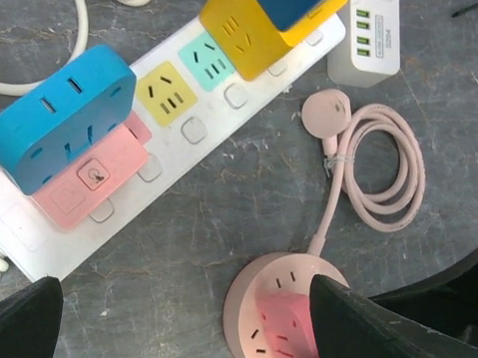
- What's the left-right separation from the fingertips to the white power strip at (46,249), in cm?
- I'd say 8.5 centimetres left.
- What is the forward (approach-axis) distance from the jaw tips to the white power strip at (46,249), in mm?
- Looks like 81 millimetres.
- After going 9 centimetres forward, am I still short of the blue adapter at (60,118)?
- no
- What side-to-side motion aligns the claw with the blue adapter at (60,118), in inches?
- About 1.8 inches left.
